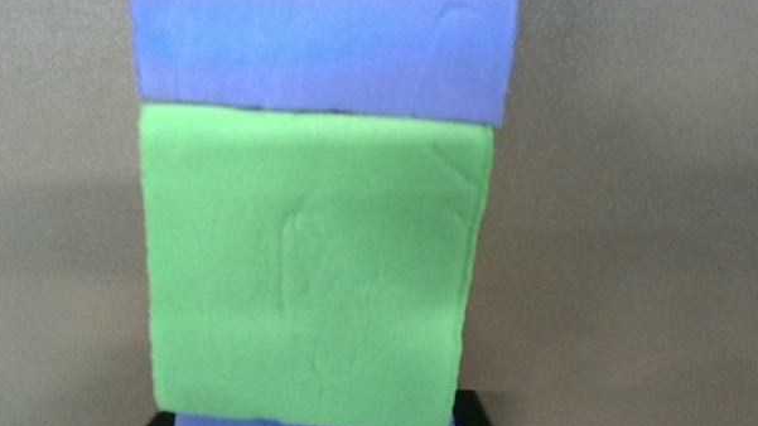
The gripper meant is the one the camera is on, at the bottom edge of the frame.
To aim straight at the purple block at [363, 20], how far up or down in the gripper's own frame should the gripper travel? Roughly is fine.

10 cm up

To aim straight at the green block at [310, 236], how far up or down in the gripper's own frame should the gripper travel? Roughly is fine.

7 cm up

how much to nudge the hand left or right for the purple block at [363, 20]
Roughly is fine.

1 cm right

